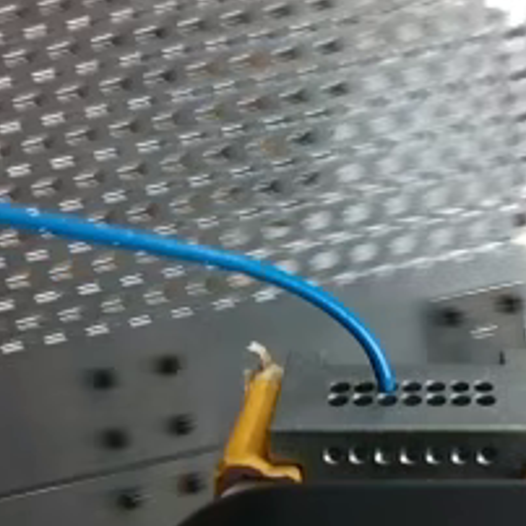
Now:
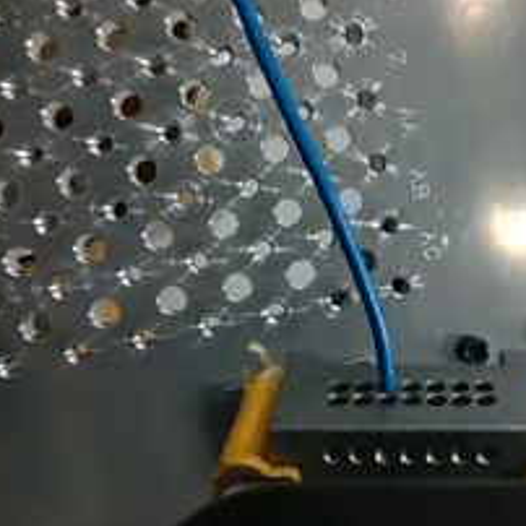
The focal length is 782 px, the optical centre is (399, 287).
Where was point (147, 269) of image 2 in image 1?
[388, 225]
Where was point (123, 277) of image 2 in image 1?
[374, 230]
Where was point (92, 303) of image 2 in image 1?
[355, 246]
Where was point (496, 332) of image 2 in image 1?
out of view
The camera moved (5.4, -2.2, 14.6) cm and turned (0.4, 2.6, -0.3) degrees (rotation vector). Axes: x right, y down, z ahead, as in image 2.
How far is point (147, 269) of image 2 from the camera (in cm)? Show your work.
In image 1: (388, 225)
Lens distortion: small
Corrected for the turn = (388, 225) rotated by (-0.4, -2.6, 0.3) degrees = (353, 230)
Disparity in x = 353 - 147 = 206 px
Pixels from centre = 353 - 399 = -46 px
Depth = (focal length * move right - pixels from centre * move ahead) / disparity = (782 * 5.4 - (-46) * 14.6) / 206 = (4222.8 - (-671.6)) / 206 = 4894.4 / 206 = 23.8 cm
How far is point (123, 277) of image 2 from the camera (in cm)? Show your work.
In image 1: (374, 230)
Lens distortion: small
Corrected for the turn = (374, 230) rotated by (-0.4, -2.6, 0.3) degrees = (339, 235)
Disparity in x = 339 - 123 = 216 px
Pixels from centre = 339 - 399 = -60 px
Depth = (focal length * move right - pixels from centre * move ahead) / disparity = (782 * 5.4 - (-60) * 14.6) / 216 = (4222.8 - (-876)) / 216 = 5098.8 / 216 = 23.6 cm
